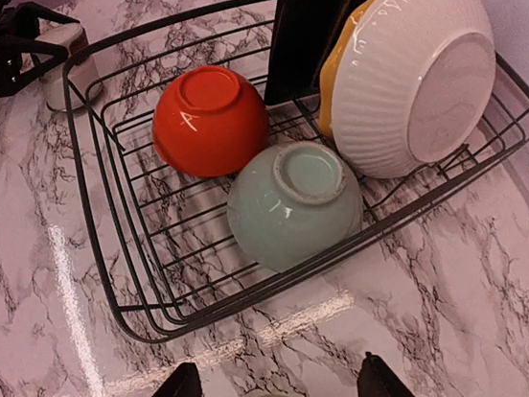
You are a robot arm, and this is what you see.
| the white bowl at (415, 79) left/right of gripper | Right |
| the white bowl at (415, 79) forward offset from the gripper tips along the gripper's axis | 15.7 centimeters |
